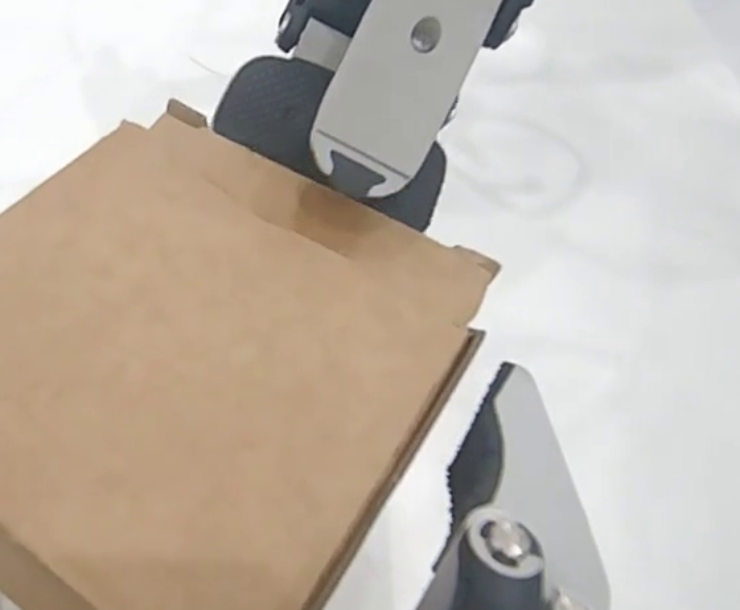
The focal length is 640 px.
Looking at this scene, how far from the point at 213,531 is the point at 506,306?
0.184m

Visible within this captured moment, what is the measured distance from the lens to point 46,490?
0.076 meters

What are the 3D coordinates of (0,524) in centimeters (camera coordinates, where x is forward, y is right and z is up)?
(7.1, -4.6, -2.9)

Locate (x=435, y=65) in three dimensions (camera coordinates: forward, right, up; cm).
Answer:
(12.5, 1.1, 4.3)

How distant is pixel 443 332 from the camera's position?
12.0cm

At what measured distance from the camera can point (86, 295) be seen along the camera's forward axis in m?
0.097

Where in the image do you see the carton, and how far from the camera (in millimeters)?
(155, 408), 89 millimeters

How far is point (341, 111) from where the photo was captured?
0.123 metres

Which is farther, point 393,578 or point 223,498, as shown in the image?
point 393,578

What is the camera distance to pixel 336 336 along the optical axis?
110 mm

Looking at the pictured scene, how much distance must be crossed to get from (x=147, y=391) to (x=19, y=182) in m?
0.156

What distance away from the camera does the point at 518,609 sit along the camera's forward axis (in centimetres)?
8.1

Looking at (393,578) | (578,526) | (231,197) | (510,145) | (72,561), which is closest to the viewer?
(72,561)

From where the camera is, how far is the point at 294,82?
0.164m

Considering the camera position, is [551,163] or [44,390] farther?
[551,163]

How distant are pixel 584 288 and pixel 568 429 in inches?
2.62

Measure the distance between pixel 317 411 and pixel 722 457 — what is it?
192mm

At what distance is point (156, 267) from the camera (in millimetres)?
106
